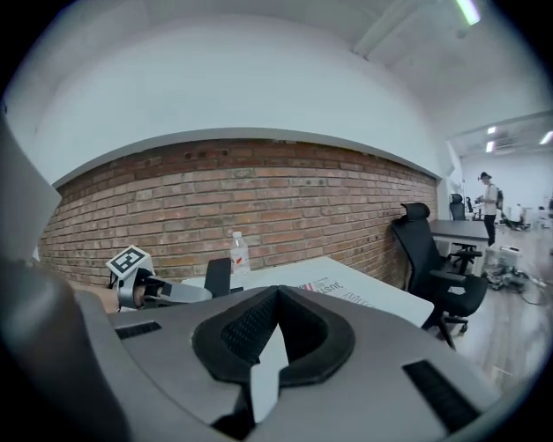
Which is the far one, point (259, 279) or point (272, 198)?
point (272, 198)
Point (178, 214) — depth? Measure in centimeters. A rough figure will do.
58
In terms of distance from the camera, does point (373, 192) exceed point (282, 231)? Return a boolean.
True
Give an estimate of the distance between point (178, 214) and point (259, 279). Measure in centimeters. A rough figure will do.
51
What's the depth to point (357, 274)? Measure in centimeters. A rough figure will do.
50
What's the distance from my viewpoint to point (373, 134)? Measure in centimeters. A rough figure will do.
71
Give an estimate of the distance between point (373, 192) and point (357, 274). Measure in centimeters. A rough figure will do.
73
